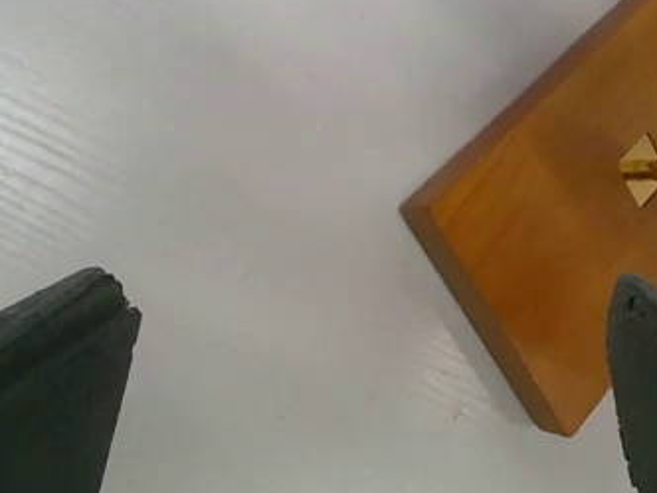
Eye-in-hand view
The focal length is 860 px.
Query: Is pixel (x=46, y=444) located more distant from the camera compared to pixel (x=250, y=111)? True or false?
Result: false
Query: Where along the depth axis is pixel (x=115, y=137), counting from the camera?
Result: About 10.8 in from the camera.
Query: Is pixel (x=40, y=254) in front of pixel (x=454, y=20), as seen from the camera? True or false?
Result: true
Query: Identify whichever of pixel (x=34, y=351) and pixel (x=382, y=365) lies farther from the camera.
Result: Pixel (x=382, y=365) is the farther one.
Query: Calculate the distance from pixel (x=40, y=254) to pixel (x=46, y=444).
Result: ~6.1 in
